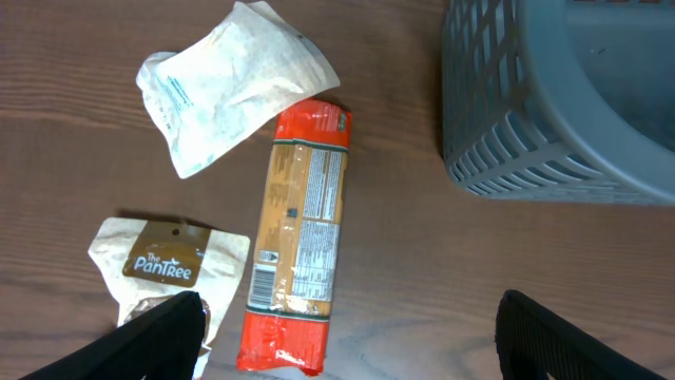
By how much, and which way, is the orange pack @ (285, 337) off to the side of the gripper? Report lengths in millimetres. 54 millimetres to the left
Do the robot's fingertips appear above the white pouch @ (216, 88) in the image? No
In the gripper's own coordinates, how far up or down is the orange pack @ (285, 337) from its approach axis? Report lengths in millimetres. 210 millimetres down
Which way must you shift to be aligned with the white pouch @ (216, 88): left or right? Left
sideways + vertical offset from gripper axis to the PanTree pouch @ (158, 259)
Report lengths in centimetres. 18.4 centimetres to the left, 14.4 centimetres down
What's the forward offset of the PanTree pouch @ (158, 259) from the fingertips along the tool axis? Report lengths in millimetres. Approximately 209 millimetres
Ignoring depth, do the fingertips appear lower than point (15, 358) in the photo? No
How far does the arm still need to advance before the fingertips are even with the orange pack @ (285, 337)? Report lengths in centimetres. Approximately 17.1 centimetres
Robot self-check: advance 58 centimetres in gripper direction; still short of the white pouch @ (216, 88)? No
